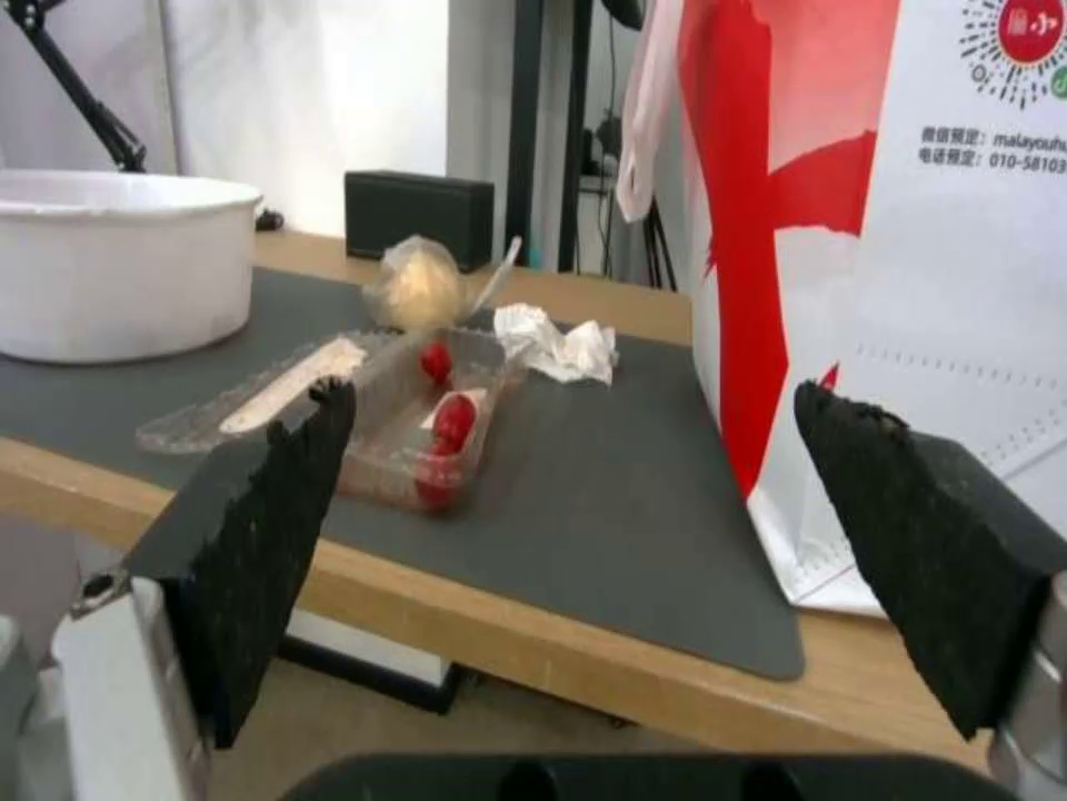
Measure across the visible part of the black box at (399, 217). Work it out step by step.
Physical span ~ 22.4 cm
Opposite edges: (345, 212), (492, 228)
Apparent span = sqrt((492 - 345)**2 + (228 - 212)**2) = 148 px
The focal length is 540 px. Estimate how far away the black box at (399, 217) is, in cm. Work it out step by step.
Depth = focal length * physical span / apparent span = 540 * 22.4 / 148 = 81.7 cm
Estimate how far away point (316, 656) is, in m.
1.241
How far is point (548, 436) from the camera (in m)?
0.383
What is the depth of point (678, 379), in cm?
49.9
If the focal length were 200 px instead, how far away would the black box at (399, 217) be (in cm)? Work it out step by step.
Depth = focal length * physical span / apparent span = 200 * 22.4 / 148 = 30.3 cm
